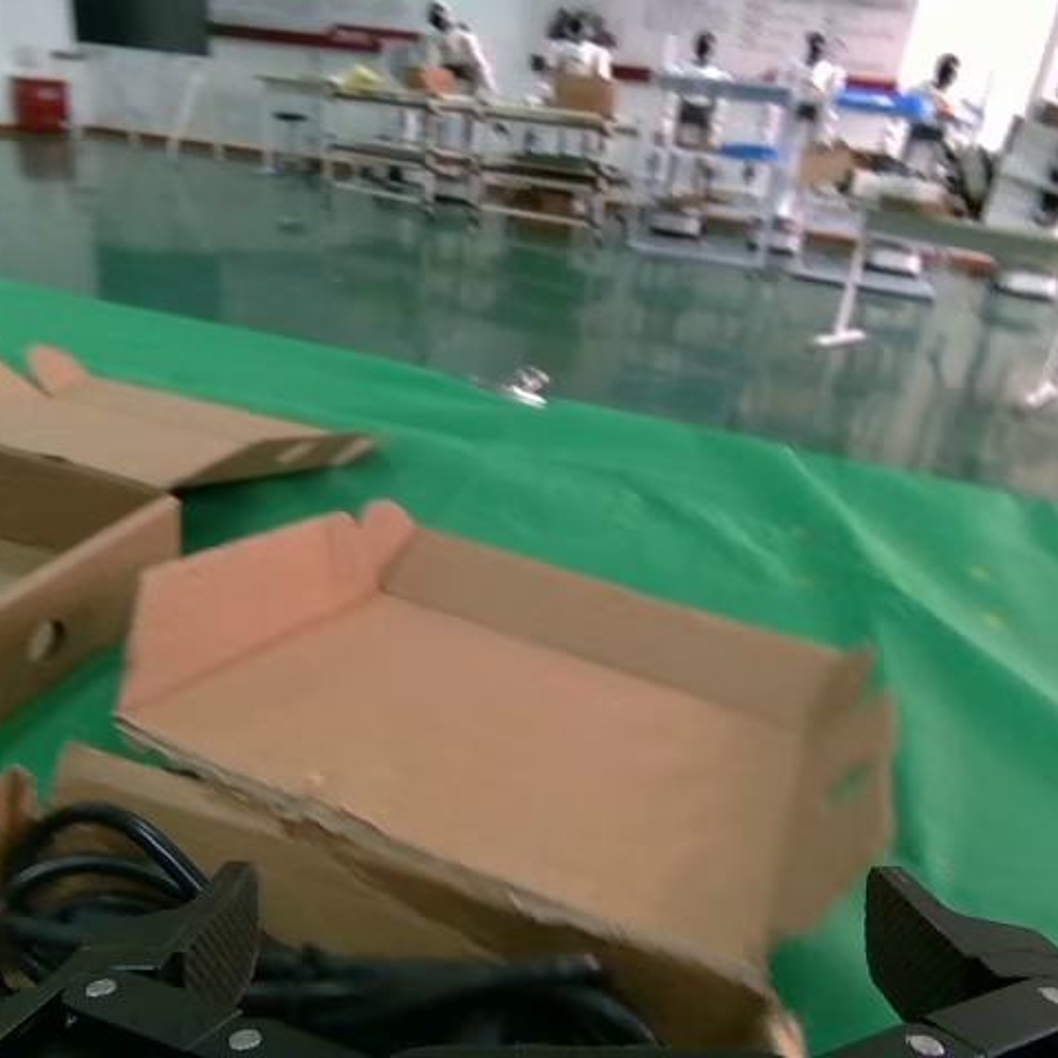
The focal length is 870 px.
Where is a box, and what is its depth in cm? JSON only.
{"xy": [651, 772], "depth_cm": 32.2}
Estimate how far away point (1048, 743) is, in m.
0.388
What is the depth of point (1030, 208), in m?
2.641
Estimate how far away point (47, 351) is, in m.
0.640
